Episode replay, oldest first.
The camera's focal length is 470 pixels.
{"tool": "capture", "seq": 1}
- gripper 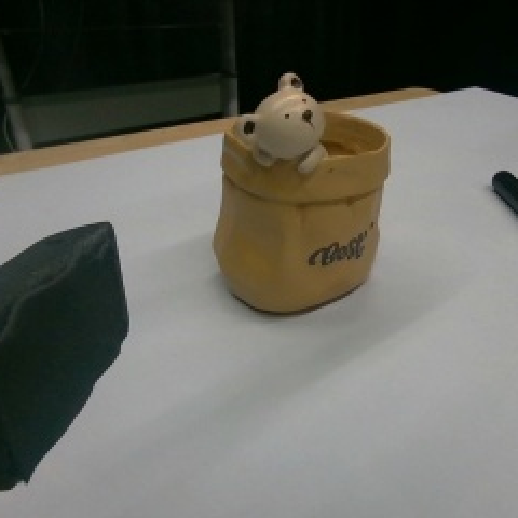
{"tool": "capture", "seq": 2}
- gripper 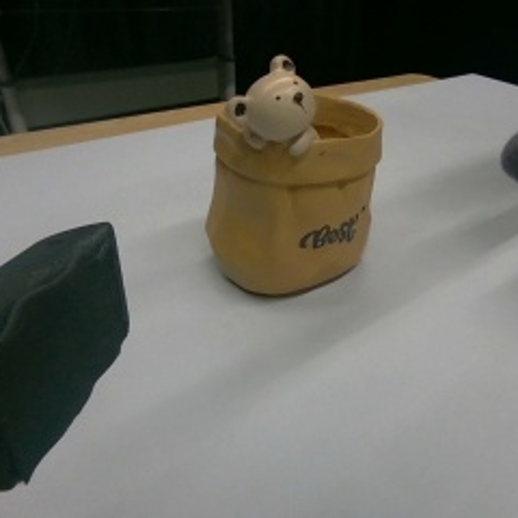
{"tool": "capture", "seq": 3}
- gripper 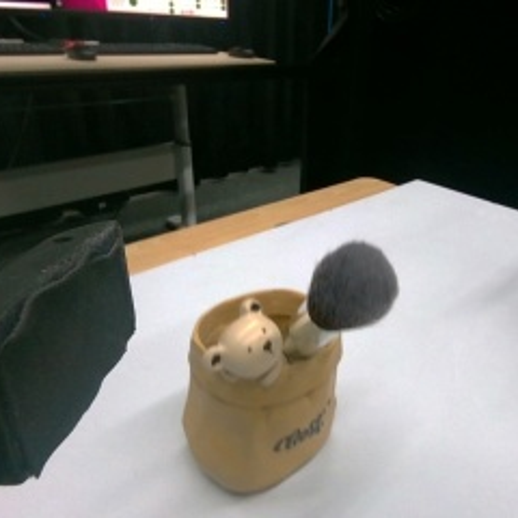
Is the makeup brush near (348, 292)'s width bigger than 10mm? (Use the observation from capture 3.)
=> Yes
